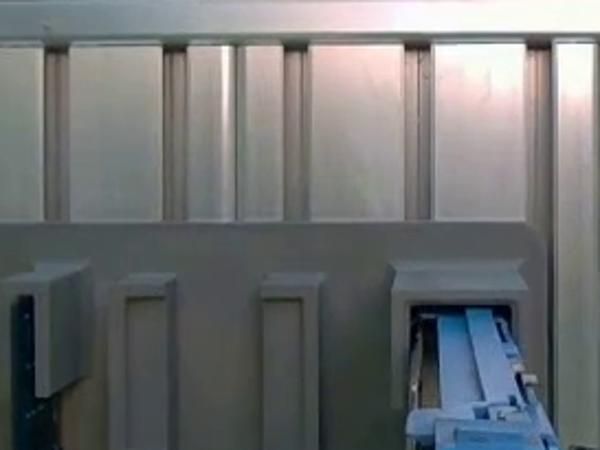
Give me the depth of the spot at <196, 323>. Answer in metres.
0.29 metres
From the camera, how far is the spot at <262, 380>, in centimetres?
28 centimetres
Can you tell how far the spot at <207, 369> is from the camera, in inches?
11 inches
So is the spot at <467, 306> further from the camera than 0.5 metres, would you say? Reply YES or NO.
NO
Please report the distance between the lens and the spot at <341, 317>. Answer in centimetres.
28 centimetres
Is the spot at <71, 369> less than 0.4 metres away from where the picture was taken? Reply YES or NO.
YES
